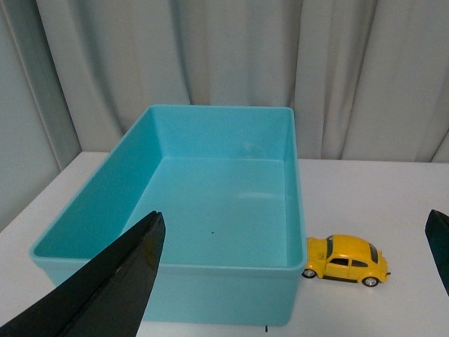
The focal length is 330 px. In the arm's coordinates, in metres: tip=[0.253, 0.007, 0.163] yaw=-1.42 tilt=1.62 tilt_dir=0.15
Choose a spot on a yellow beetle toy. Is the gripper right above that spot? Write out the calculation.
Yellow beetle toy: at (343, 258)
Going straight down, the gripper lands: below the picture
Offset right in the picture ≈ 0.087 m
Offset up in the picture ≈ 0.179 m
Picture right, in the arm's axes = (cos(yaw), sin(yaw)) = (cos(-1.42), sin(-1.42)) = (0.150, -0.989)
Picture up, in the arm's axes = (-sin(yaw), cos(yaw)) = (0.989, 0.150)
Move = offset right × picture right + offset up × picture up = 0.087 × (0.150, -0.989) + 0.179 × (0.989, 0.150) = (0.190, -0.059) m
Target = tip + move = (0.253, 0.007) + (0.190, -0.059) = (0.443, -0.052) m
Length of the move = √(0.190² + (-0.059)²) = 0.199 m
Lined up (within 0.02 m)? 0.199 ≥ 0.02, so no
